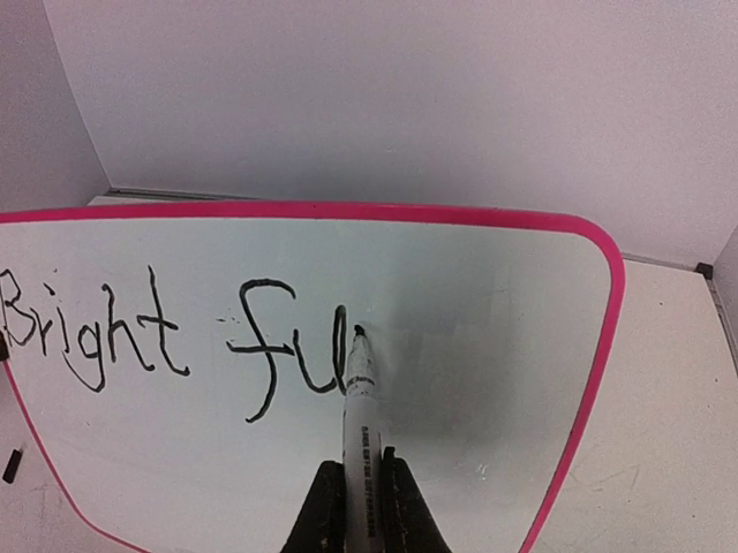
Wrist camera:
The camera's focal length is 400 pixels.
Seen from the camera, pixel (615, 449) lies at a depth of 11.7 in.
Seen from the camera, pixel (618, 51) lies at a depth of 12.7 in.
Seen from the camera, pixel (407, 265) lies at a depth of 5.2 in.
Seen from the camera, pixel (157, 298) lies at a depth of 6.0 in.
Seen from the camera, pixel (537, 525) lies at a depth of 6.4 in.
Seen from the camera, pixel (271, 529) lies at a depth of 7.6 in.
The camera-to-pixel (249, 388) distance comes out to 6.3 in.
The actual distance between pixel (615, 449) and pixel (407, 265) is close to 12.8 in.
